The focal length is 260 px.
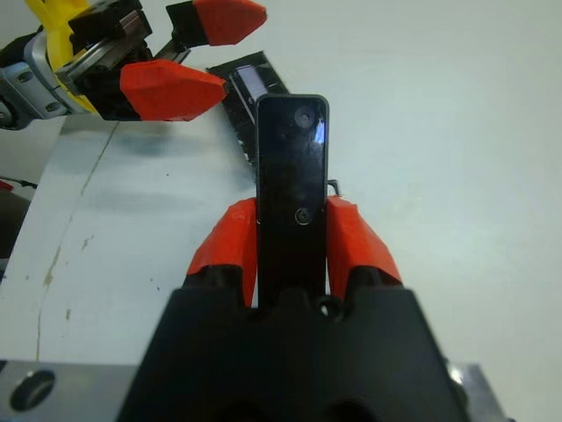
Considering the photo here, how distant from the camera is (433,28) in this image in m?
0.308

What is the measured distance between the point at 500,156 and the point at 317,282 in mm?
216

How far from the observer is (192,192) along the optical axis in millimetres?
211

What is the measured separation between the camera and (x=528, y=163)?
0.219 m

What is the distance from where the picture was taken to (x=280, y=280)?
11.6cm

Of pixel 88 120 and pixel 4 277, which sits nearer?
pixel 4 277

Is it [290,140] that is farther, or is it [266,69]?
[266,69]

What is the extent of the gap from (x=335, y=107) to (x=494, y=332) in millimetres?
219

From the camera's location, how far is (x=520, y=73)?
0.268 meters

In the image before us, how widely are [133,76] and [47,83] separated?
9.4cm

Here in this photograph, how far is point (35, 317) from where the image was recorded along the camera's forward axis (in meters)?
0.169

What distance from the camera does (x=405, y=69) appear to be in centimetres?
27.5

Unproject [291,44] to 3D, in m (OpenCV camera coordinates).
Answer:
(0.002, -0.205, 0.292)

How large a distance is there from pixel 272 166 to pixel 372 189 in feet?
0.420

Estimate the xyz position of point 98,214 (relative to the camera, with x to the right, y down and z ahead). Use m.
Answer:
(-0.147, -0.011, 0.202)

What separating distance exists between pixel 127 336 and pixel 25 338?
0.068 m

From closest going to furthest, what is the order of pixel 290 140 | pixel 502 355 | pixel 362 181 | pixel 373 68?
pixel 290 140, pixel 502 355, pixel 362 181, pixel 373 68

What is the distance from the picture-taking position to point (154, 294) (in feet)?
0.580

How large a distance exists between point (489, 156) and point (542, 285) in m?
0.110

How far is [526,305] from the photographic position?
0.562 feet

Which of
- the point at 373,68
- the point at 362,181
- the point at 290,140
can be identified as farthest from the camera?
the point at 373,68

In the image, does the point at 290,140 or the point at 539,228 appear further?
the point at 539,228

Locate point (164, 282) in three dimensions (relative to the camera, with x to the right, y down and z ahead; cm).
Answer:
(-8.6, 3.8, 18.0)
